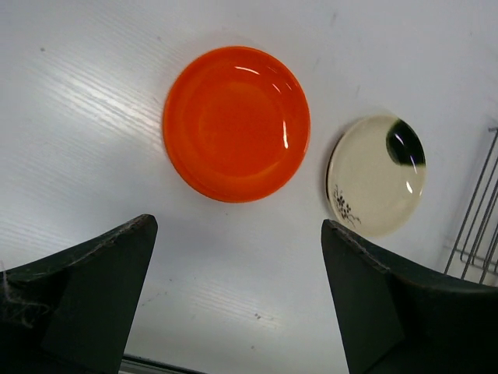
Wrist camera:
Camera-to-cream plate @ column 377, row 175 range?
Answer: 15.3 inches.
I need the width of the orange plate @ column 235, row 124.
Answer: 6.1 inches.
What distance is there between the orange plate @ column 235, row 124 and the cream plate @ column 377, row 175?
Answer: 7.8 inches.
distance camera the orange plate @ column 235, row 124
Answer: 12.3 inches.
